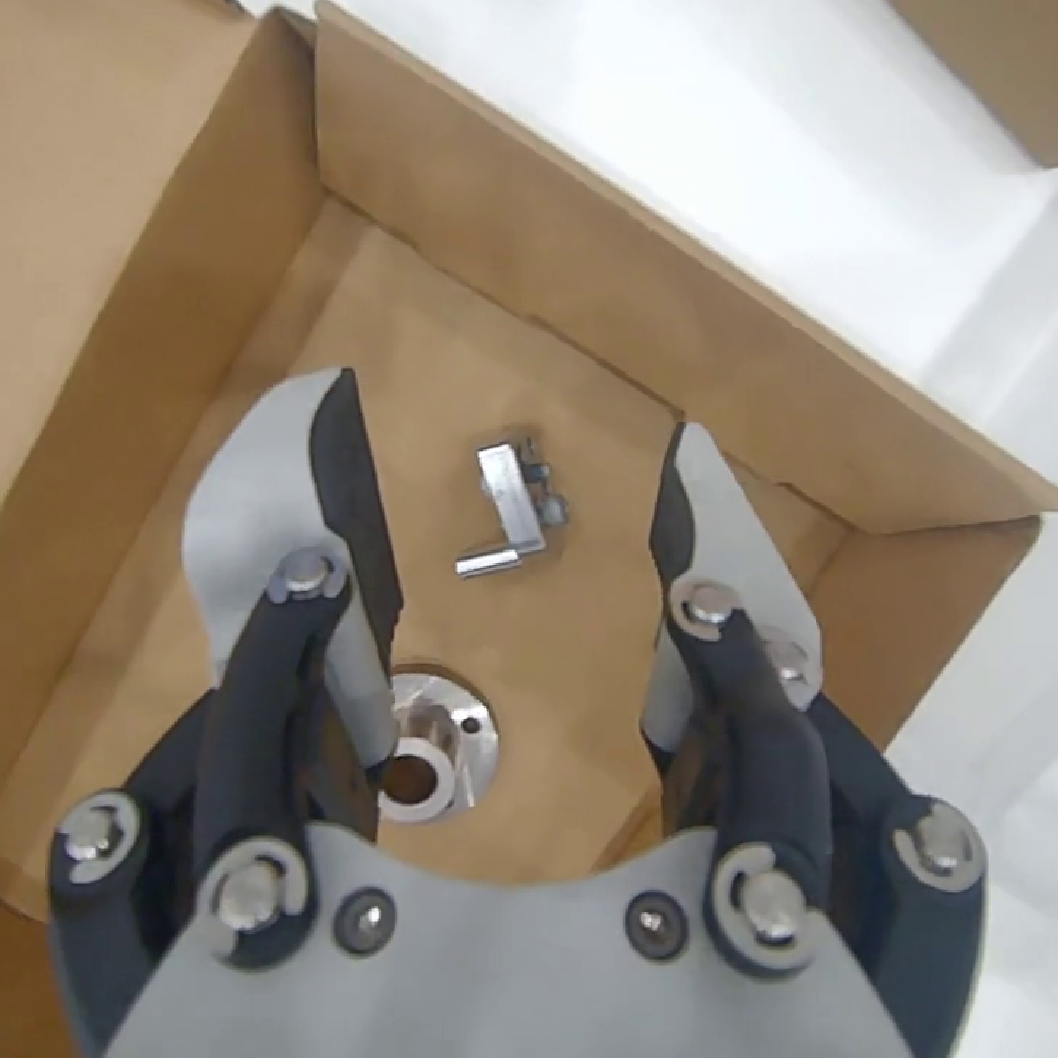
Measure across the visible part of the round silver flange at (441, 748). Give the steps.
True span ≈ 4.6 cm
Edges: (435, 818), (449, 676)
Span in the image = √((449 − 435)² + (818 − 676)²) = 143 px
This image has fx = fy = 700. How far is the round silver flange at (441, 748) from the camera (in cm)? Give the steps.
Depth = focal length × true span ÷ span in the image = 700 × 4.6 ÷ 143 = 22.5 cm
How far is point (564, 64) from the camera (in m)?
0.21
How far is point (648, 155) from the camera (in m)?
0.21
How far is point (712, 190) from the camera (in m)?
0.21
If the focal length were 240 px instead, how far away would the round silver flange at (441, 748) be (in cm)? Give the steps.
Depth = focal length × true span ÷ span in the image = 240 × 4.6 ÷ 143 = 7.7 cm
